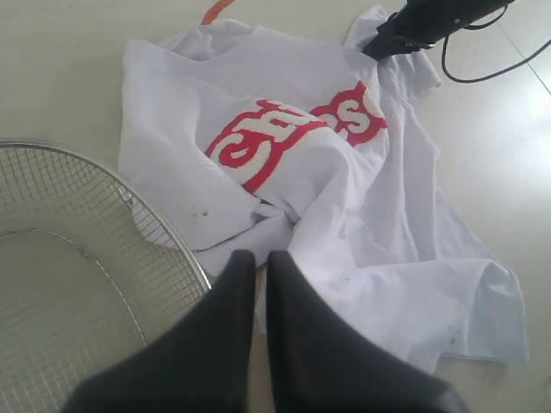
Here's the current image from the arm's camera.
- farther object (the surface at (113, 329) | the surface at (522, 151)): The surface at (522, 151).
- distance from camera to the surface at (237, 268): 10.2 cm.
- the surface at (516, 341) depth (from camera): 51.1 cm.
